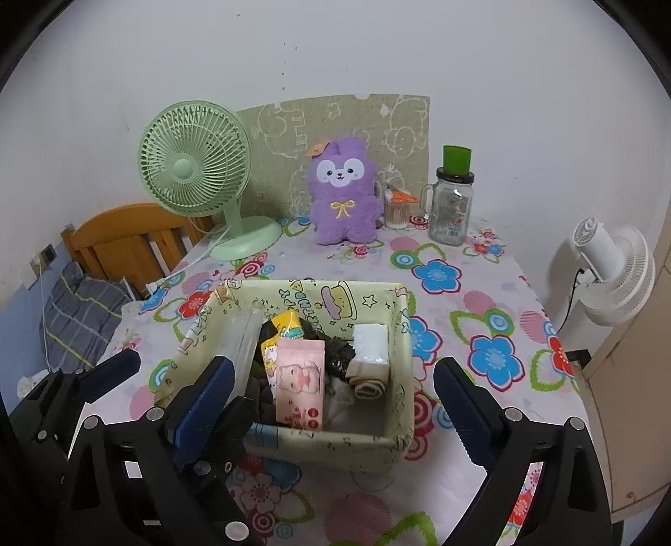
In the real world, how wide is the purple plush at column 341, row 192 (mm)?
It's about 122 millimetres across.
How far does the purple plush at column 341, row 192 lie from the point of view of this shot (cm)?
44.6 centimetres or so.
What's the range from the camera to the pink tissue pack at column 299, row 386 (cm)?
19.3 centimetres.
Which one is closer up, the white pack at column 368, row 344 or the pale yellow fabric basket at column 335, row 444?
It looks like the pale yellow fabric basket is nearer.
